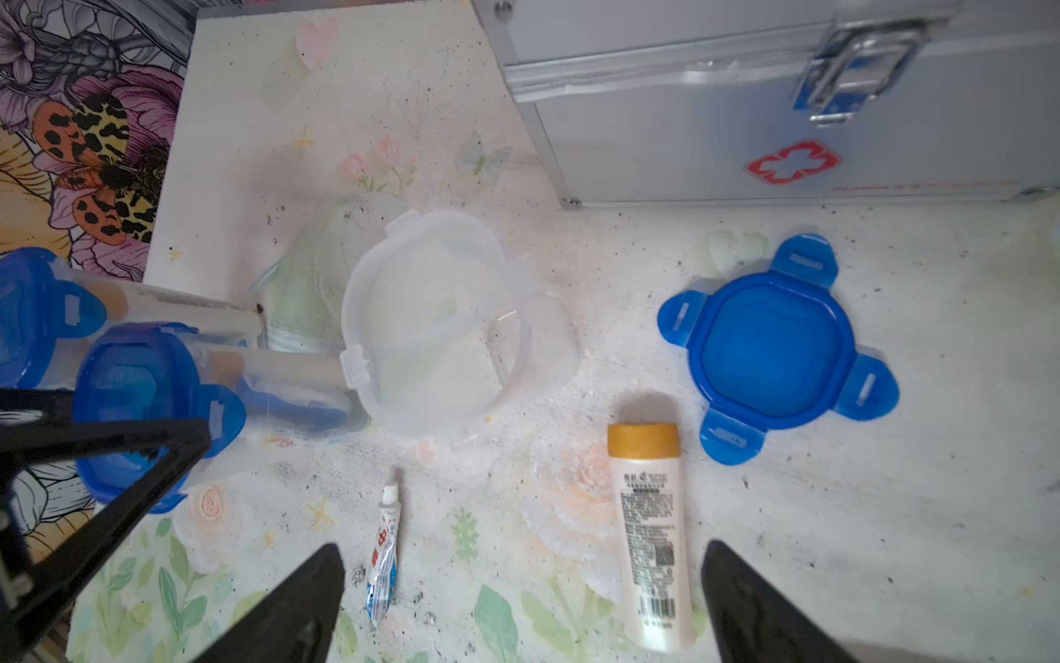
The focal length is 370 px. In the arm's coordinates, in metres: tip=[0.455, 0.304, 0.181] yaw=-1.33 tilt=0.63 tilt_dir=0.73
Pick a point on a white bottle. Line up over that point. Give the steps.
White bottle: at (642, 447)
Spot straight below the gripper: (602, 445)
Error right in the image ≈ 0.026 m
Error up in the image ≈ 0.004 m
Image right, in the arm's axes = (cos(yaw), sin(yaw)) = (cos(-1.33), sin(-1.33)) = (0.238, -0.971)
Image up, in the arm's axes = (-sin(yaw), cos(yaw)) = (0.971, 0.238)
Move = error right × image right + error up × image up = 0.026 × (0.238, -0.971) + 0.004 × (0.971, 0.238) = (0.010, -0.024) m
Goal = tip + move = (0.455, 0.304) + (0.010, -0.024) = (0.465, 0.280) m
Distance to move = √(0.010² + (-0.024)²) = 0.026 m
Lined up before moving (within 0.02 m)? 0.026 ≥ 0.02, so no
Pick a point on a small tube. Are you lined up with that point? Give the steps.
Small tube: at (384, 556)
Spot straight below the gripper: (602, 445)
Error right in the image ≈ -0.164 m
Error up in the image ≈ -0.083 m
Image right, in the arm's axes = (cos(yaw), sin(yaw)) = (cos(-1.33), sin(-1.33)) = (0.238, -0.971)
Image up, in the arm's axes = (-sin(yaw), cos(yaw)) = (0.971, 0.238)
Move = error right × image right + error up × image up = -0.164 × (0.238, -0.971) + (-0.083) × (0.971, 0.238) = (-0.120, 0.139) m
Goal = tip + move = (0.455, 0.304) + (-0.120, 0.139) = (0.335, 0.443) m
Distance to move = √((-0.120)² + 0.139²) = 0.184 m
Lined up (within 0.02 m)? 0.184 ≥ 0.02, so no
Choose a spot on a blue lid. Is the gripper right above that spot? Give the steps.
Blue lid: at (778, 367)
Spot straight below the gripper: (602, 445)
Error right in the image ≈ 0.104 m
Error up in the image ≈ 0.050 m
Image right, in the arm's axes = (cos(yaw), sin(yaw)) = (cos(-1.33), sin(-1.33)) = (0.238, -0.971)
Image up, in the arm's axes = (-sin(yaw), cos(yaw)) = (0.971, 0.238)
Move = error right × image right + error up × image up = 0.104 × (0.238, -0.971) + 0.050 × (0.971, 0.238) = (0.073, -0.089) m
Goal = tip + move = (0.455, 0.304) + (0.073, -0.089) = (0.528, 0.215) m
Distance to move = √(0.073² + (-0.089)²) = 0.115 m
Lined up (within 0.02 m)? 0.115 ≥ 0.02, so no
